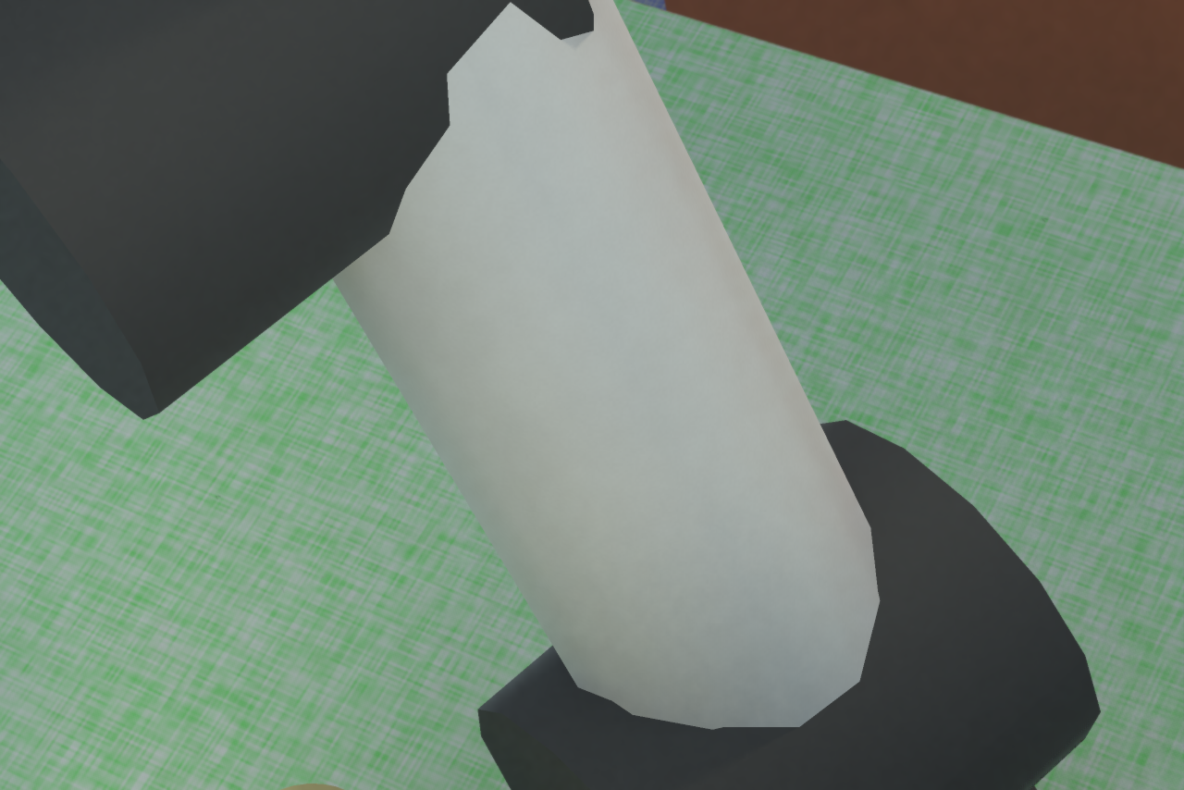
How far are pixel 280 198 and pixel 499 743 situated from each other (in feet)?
0.588

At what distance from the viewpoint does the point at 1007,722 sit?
554mm

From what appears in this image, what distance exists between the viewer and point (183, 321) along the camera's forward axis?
1.435 ft

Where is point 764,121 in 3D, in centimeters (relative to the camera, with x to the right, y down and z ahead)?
(5.3, -8.4, 83.5)

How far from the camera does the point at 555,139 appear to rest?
463 mm

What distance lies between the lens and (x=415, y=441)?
0.790 meters

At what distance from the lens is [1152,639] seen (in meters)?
0.718

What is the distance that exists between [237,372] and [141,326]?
382 millimetres

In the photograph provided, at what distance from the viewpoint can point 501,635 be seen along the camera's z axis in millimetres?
749

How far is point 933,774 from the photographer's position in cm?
54.8

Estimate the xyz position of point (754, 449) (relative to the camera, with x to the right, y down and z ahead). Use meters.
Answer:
(0.031, 0.010, 0.510)

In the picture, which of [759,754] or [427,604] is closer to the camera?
[759,754]

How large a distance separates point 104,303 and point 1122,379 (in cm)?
40.6

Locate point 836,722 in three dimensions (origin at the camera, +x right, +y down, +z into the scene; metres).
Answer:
(0.049, 0.065, 0.540)

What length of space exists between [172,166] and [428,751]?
0.335 meters

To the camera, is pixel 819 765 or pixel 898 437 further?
pixel 898 437

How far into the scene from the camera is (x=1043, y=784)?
0.700 metres

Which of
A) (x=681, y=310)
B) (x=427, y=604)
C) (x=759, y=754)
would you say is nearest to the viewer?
(x=681, y=310)

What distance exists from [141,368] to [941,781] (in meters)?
0.199

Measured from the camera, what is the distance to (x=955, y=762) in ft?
1.803

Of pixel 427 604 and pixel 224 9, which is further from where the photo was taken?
pixel 427 604

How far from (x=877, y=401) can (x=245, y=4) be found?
376mm

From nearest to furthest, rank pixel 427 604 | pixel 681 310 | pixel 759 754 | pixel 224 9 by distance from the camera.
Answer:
pixel 224 9 < pixel 681 310 < pixel 759 754 < pixel 427 604
